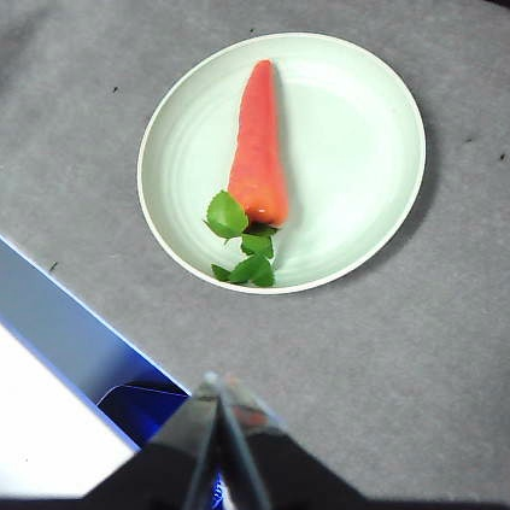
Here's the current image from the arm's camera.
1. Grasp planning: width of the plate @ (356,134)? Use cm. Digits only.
20
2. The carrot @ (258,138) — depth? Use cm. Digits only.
37
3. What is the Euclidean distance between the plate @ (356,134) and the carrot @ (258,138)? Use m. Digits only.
0.07
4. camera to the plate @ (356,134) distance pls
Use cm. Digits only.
39
